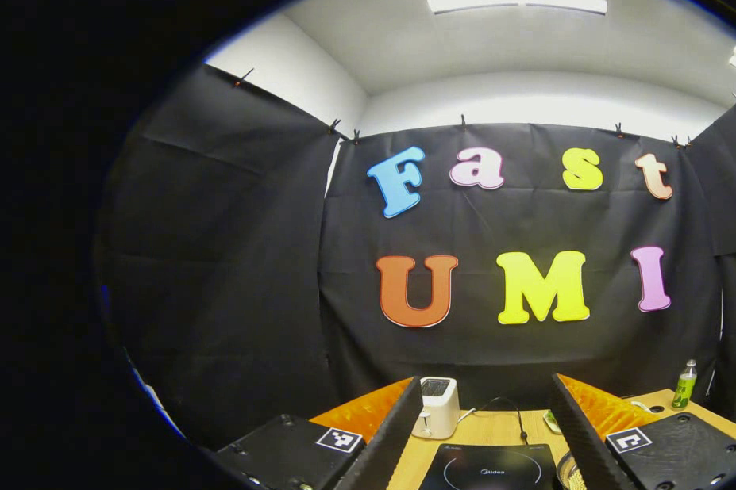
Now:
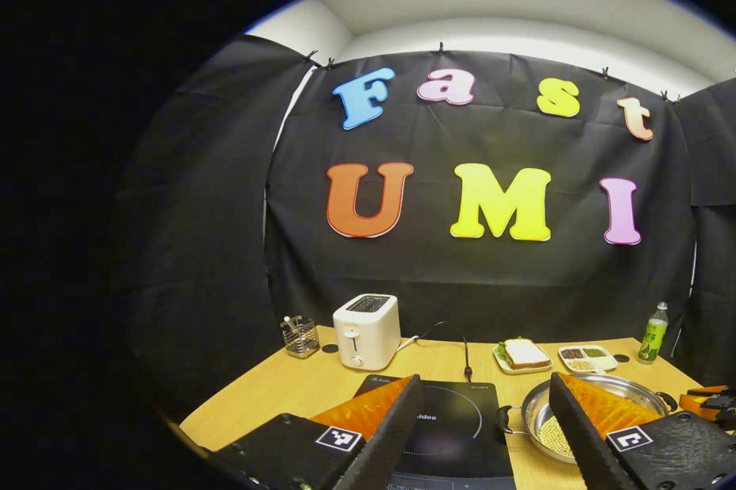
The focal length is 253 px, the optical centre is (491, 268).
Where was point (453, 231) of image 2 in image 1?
[501, 319]
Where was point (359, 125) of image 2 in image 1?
[399, 214]
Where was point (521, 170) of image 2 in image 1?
[557, 254]
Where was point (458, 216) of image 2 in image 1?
[504, 305]
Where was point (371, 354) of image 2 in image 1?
[439, 427]
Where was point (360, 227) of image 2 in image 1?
[413, 318]
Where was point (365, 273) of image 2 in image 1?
[422, 358]
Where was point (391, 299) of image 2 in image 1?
[452, 382]
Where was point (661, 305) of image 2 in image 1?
[690, 362]
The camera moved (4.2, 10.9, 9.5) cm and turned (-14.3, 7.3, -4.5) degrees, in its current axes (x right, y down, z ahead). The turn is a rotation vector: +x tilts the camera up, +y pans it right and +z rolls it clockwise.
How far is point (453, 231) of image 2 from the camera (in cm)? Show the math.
In image 1: (501, 319)
Lens distortion: too large to triangulate
Depth ≈ 82.7 cm
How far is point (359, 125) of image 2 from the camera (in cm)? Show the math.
In image 1: (399, 214)
Lens distortion: too large to triangulate
Depth ≈ 71.8 cm
